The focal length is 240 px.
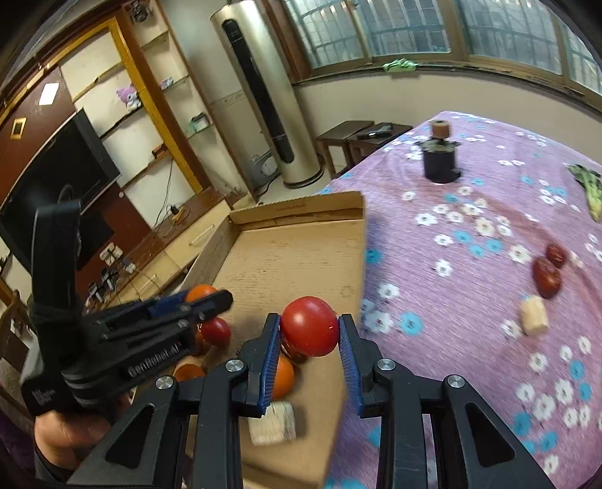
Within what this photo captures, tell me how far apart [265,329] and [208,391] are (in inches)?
1.74

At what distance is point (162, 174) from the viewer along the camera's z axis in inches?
65.68

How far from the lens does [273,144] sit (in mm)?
1829

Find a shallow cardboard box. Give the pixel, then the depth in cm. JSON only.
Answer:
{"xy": [301, 248], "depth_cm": 28.9}

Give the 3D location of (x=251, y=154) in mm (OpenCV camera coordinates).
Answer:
(-454, -832, 2049)

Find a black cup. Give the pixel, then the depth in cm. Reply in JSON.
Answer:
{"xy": [440, 163], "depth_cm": 29.2}

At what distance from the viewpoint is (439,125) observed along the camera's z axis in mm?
270

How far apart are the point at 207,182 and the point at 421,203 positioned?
190.7 centimetres

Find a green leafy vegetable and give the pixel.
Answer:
[591, 194]

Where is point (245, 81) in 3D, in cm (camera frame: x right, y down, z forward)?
(-42.9, -124.2, 146.3)

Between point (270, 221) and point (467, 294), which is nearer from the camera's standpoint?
point (467, 294)

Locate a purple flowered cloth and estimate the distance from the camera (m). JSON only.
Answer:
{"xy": [475, 287], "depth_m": 0.184}

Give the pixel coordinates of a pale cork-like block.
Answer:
[535, 321]

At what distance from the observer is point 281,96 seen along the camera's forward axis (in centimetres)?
157.3

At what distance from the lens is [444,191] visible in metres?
0.28

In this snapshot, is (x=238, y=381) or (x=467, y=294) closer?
(x=238, y=381)

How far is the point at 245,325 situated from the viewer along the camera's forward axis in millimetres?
231

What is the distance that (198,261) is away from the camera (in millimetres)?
289

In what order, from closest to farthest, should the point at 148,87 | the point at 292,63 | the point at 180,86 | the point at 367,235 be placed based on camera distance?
the point at 367,235, the point at 148,87, the point at 180,86, the point at 292,63

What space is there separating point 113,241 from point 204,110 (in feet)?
4.27

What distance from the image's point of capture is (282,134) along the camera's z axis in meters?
1.74

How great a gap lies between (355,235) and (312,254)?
56 millimetres
